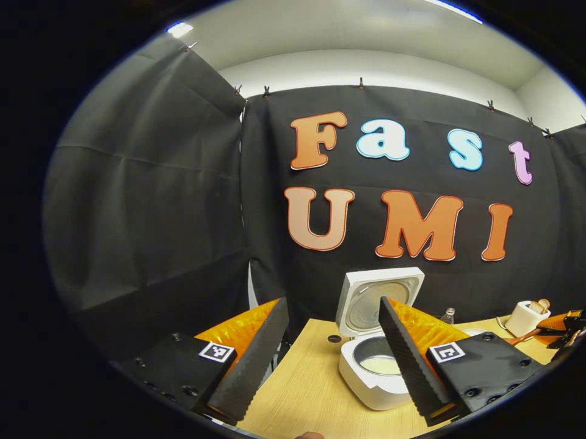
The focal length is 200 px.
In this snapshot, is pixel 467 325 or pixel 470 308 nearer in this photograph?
pixel 467 325

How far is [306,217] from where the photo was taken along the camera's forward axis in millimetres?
877

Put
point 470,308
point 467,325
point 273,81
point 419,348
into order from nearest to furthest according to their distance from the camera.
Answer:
point 419,348 < point 467,325 < point 470,308 < point 273,81

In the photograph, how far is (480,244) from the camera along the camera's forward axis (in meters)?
0.545

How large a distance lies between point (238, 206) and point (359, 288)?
2.510ft

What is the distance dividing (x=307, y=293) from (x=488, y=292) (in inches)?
36.90

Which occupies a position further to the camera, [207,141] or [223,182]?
[223,182]

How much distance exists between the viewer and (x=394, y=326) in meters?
0.093

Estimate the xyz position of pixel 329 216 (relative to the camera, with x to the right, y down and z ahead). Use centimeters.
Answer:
(15.5, -1.6, 82.4)

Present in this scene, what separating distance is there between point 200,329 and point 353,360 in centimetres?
57.7

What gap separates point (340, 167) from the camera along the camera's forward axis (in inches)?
31.12

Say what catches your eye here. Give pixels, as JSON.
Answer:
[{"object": "rice cooker", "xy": [370, 372]}]

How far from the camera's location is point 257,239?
0.982 metres

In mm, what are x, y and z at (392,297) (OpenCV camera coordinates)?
(252, 236, 424)

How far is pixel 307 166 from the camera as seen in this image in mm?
848

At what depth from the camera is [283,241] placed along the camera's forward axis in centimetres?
96.6

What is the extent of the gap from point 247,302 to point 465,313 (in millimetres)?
1146

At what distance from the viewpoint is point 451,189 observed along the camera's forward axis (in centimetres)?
60.2
